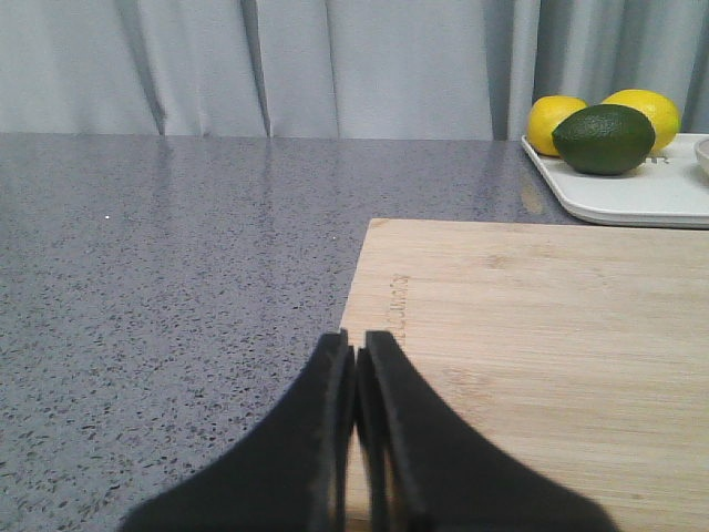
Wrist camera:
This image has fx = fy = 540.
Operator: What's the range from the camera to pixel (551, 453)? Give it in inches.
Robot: 7.3 in
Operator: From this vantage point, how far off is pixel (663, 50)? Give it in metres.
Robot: 0.629 m
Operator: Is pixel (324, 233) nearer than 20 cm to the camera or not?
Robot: no
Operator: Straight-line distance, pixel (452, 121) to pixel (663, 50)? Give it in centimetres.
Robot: 24.8 cm
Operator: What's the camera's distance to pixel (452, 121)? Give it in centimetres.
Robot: 66.3 cm
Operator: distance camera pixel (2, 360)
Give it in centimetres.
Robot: 26.3 cm
